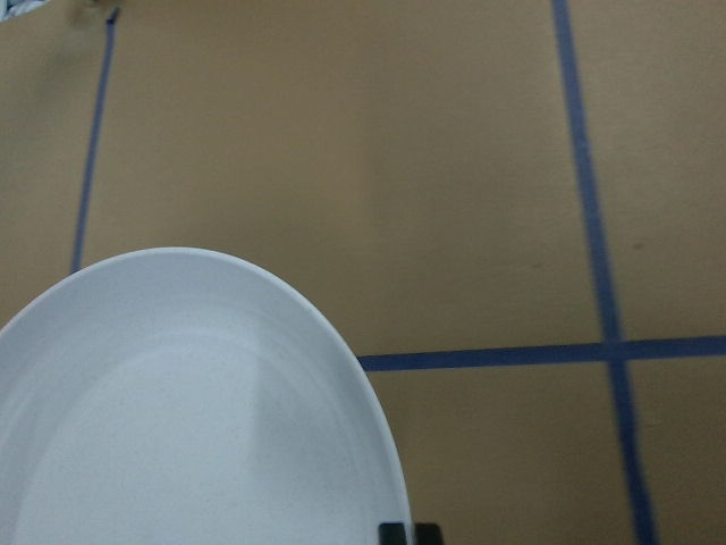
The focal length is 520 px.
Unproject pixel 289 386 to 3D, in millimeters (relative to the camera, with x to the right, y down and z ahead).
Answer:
(-27, 42, 191)

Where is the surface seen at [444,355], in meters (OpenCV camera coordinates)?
(0.047, 0.050, 0.306)

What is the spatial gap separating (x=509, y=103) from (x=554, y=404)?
0.614 feet

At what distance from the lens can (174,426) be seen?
0.661ft

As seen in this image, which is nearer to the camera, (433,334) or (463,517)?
(463,517)

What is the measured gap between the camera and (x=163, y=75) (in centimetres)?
45.5

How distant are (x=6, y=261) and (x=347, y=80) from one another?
0.336 m

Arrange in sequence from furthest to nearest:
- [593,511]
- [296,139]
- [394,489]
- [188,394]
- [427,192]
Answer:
[296,139] > [427,192] > [593,511] > [188,394] > [394,489]

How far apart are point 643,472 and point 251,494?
19.2cm

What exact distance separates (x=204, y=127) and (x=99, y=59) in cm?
16.2

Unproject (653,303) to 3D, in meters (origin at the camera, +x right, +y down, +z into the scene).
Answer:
(0.153, 0.017, 0.276)

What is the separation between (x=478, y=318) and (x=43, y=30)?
1.752ft

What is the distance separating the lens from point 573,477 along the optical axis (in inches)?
10.50

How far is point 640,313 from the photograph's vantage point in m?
0.277

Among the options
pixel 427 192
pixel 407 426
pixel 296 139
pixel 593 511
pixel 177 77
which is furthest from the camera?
pixel 177 77

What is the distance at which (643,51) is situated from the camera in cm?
31.6

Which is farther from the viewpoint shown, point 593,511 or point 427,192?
point 427,192

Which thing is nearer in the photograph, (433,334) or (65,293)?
(65,293)

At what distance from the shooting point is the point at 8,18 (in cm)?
56.5

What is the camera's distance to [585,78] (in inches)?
12.75

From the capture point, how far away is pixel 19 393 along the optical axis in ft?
0.699

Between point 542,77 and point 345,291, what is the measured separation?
0.608 feet

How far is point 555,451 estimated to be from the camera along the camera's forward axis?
0.273 metres
